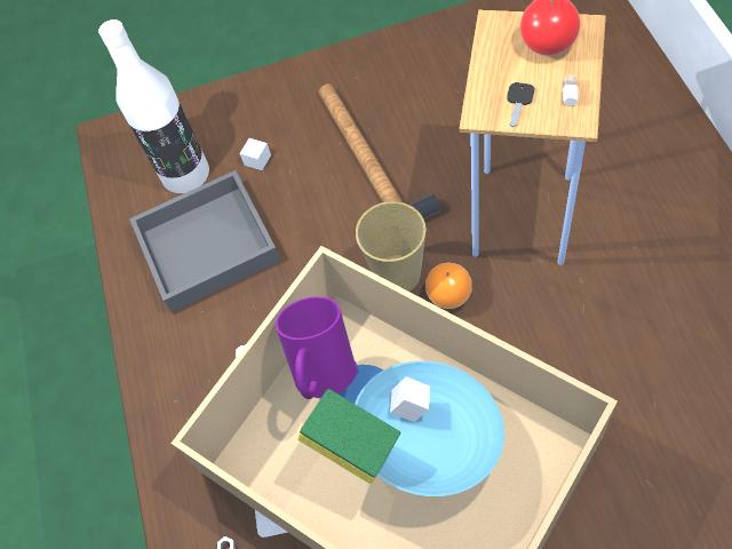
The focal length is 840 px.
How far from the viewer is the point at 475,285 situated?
1.140 metres

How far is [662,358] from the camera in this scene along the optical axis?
1.058m

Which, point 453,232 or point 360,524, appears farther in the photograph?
point 453,232

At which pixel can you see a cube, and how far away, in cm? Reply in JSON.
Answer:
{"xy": [410, 399], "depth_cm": 98.2}

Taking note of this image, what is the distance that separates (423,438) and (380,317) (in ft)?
0.625

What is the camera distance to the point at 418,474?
0.969 metres

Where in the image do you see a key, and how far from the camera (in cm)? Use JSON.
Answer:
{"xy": [519, 98], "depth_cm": 90.8}

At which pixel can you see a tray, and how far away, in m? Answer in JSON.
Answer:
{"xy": [204, 240], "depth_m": 1.223}

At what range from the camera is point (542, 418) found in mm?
1036

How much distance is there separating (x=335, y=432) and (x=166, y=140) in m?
0.497

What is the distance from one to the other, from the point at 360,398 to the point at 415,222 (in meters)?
0.244

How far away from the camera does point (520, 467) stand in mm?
1010

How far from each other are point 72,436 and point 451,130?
51.67 inches

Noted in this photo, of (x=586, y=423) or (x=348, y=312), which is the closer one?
(x=586, y=423)

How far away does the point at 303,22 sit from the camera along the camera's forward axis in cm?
265.6

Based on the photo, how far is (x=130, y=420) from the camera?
3.617 ft

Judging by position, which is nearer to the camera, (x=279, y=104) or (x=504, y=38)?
(x=504, y=38)

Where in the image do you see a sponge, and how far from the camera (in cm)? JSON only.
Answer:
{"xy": [349, 436], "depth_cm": 92.7}

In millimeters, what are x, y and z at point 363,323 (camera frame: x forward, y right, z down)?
(1128, -4, 65)

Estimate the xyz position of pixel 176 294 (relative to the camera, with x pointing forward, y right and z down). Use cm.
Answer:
(114.5, -25.8, 2.7)

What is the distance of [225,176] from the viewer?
123.3 cm
